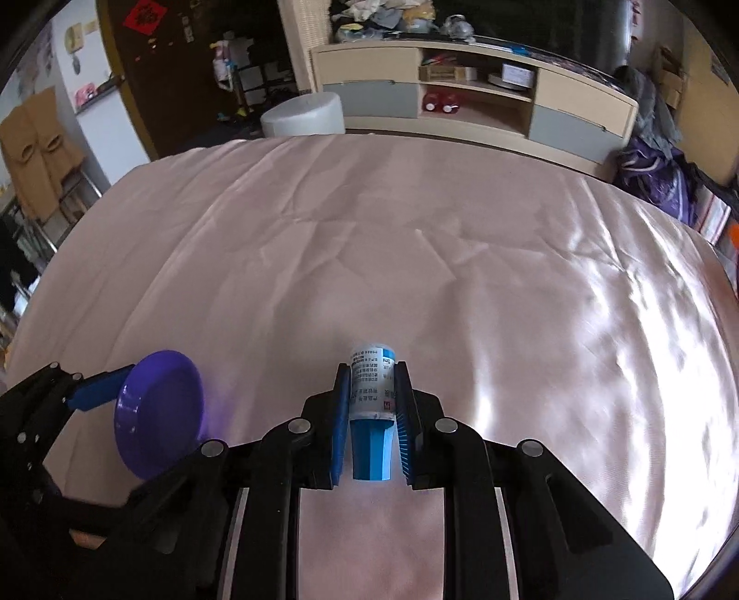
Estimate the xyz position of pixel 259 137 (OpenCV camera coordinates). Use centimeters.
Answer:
(-61.4, -94.1, 132.3)

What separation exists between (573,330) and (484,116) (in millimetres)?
1362

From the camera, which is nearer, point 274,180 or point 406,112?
point 274,180

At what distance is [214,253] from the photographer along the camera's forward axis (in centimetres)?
19.4

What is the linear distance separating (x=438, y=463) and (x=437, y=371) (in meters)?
0.067

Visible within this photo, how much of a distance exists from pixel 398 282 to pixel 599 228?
0.192 m

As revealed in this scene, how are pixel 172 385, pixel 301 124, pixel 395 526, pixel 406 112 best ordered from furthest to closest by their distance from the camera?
pixel 406 112 → pixel 301 124 → pixel 172 385 → pixel 395 526

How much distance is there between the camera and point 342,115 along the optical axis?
1000 millimetres

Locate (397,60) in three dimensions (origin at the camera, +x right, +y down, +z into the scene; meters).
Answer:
(0.122, -1.035, 0.872)

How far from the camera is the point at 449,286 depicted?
6.29 inches

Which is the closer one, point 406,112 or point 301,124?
point 301,124

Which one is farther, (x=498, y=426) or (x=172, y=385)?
(x=172, y=385)

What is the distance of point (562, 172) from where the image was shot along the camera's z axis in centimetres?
23.2

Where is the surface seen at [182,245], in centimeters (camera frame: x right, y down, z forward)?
(-16.2, -5.1, 20.6)

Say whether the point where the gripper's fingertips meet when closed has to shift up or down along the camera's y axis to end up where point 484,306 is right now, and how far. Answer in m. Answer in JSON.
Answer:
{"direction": "up", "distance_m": 0.035}

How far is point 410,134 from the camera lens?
1146mm

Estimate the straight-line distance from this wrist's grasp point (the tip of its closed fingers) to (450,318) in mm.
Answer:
55

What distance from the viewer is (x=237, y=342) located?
15.0 cm

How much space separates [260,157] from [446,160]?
20.5 cm

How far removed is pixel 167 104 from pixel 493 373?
7.710 ft

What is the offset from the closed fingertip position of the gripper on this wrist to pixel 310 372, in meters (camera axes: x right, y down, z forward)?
(-0.030, -0.002, 0.008)

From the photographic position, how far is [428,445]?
0.238 ft

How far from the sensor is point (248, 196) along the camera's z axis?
9.21 inches

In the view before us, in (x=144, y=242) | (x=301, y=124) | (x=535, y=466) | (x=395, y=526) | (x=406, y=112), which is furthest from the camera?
(x=406, y=112)

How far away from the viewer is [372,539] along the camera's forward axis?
9.0 cm

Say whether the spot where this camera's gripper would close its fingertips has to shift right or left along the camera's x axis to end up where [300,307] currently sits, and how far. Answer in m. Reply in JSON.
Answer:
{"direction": "left", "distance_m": 0.040}

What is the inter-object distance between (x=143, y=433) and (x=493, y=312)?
218 millimetres
